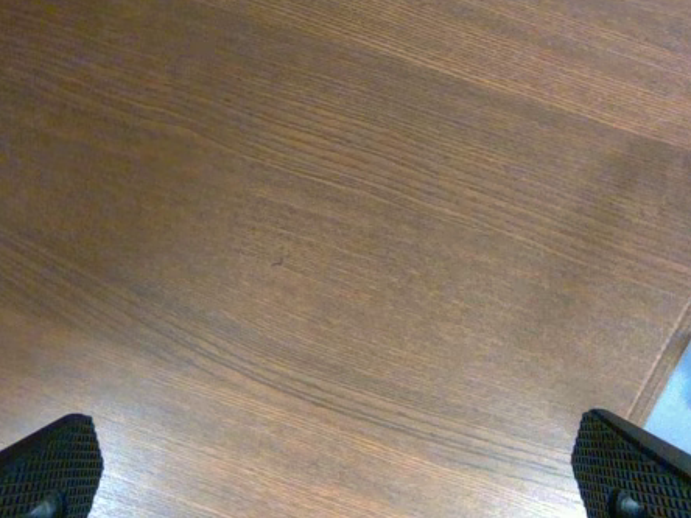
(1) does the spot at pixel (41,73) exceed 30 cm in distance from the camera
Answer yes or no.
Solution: Yes.
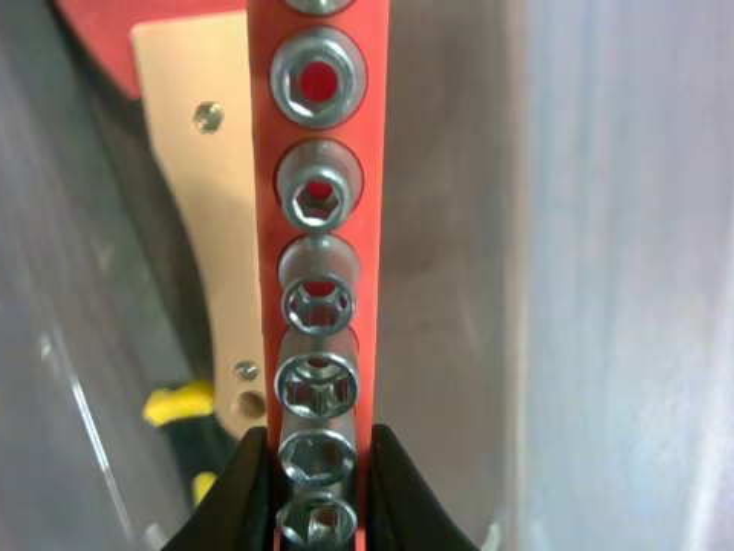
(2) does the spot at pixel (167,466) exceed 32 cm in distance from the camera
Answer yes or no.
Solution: No.
